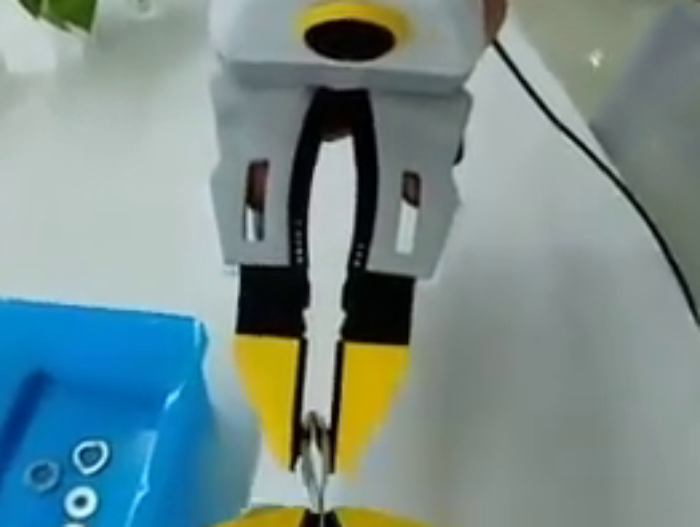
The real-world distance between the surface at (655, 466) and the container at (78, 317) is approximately 28.6 centimeters.
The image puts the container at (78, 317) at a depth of 24.0 centimeters.
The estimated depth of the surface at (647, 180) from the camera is 41.2 centimeters.
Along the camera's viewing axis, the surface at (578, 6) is 355.4 centimeters out.
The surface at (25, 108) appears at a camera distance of 53.2 centimeters.
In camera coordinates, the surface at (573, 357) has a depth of 28.9 centimeters.
